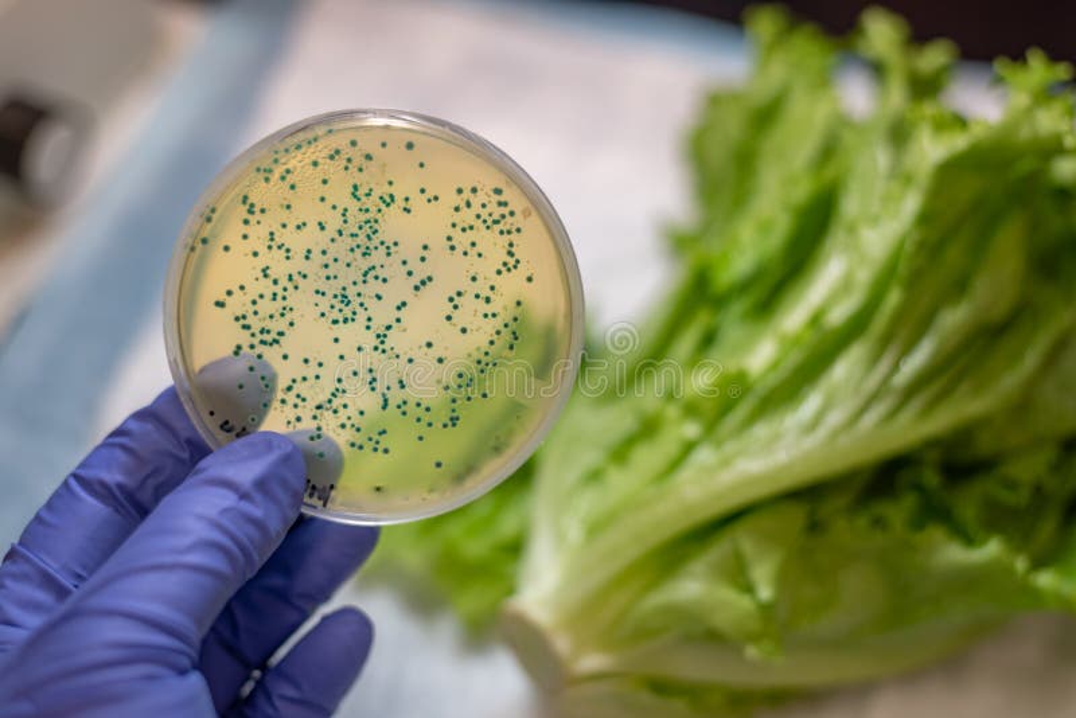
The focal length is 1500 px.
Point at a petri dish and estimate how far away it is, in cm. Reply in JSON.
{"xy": [378, 312], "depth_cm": 33.2}
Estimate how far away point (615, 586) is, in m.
0.393
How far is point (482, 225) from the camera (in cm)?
33.3
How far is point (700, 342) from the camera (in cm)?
42.0
